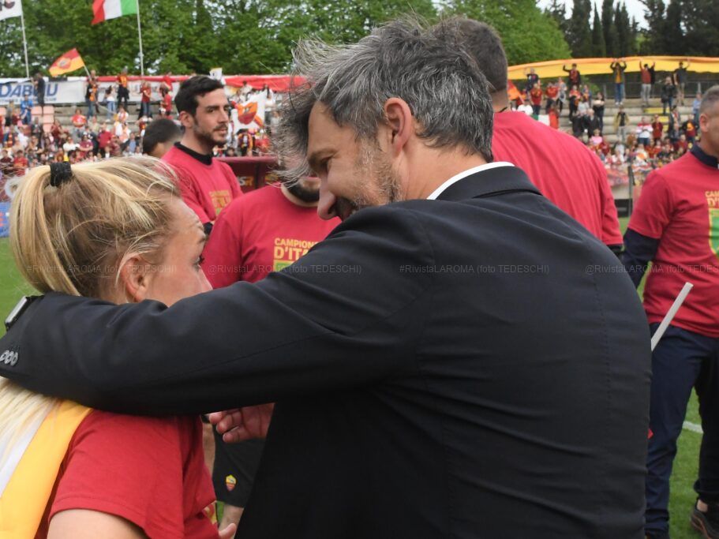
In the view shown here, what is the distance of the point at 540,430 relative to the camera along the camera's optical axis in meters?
1.44

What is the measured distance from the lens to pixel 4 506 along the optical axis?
4.85 feet

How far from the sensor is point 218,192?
612 cm

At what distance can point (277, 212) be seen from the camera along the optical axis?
14.0 feet

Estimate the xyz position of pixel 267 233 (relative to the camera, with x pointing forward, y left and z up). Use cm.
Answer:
(423, 44, 17)

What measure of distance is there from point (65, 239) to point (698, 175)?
12.9 ft

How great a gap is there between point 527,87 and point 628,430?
40747mm

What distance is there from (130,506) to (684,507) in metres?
4.28

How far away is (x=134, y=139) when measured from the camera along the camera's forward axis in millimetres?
33066

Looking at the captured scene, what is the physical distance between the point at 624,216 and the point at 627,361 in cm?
2251

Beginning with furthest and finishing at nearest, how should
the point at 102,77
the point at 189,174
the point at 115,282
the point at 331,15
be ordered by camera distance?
the point at 331,15, the point at 102,77, the point at 189,174, the point at 115,282

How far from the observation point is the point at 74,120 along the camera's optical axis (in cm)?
3534

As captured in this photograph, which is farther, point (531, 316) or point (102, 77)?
point (102, 77)

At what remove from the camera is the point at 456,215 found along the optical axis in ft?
4.80

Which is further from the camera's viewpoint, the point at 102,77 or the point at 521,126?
the point at 102,77

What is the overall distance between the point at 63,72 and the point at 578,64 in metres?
25.2

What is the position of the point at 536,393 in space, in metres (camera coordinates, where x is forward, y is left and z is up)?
(1.43, -0.29, -0.20)

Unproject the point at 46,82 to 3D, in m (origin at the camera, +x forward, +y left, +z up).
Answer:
(37.82, 13.49, 8.05)

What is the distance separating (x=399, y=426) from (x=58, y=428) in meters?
0.59

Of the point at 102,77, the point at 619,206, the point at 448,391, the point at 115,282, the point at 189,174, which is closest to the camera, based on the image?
the point at 448,391

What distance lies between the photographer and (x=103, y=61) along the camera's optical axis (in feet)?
160

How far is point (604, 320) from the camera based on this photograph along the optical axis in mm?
1511

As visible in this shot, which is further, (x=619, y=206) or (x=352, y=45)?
(x=619, y=206)
